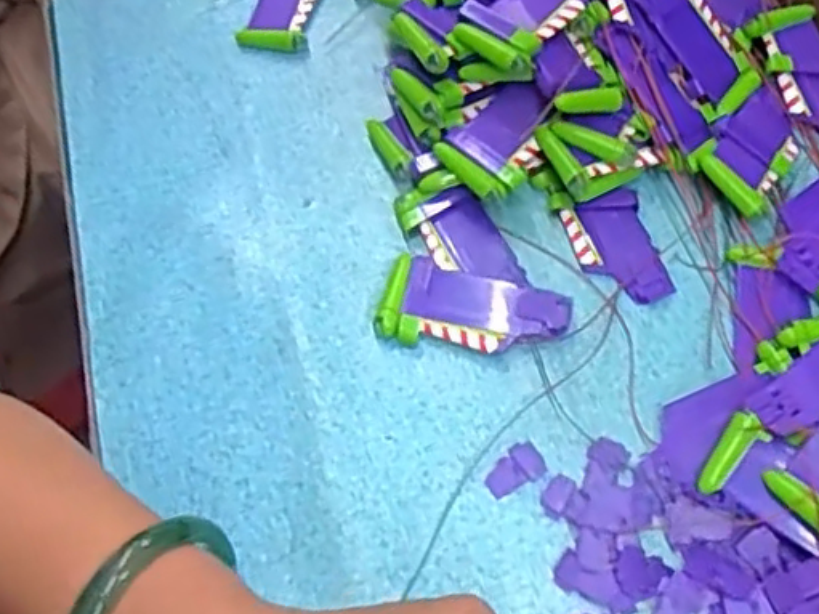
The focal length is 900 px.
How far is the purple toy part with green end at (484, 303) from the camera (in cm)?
43.1
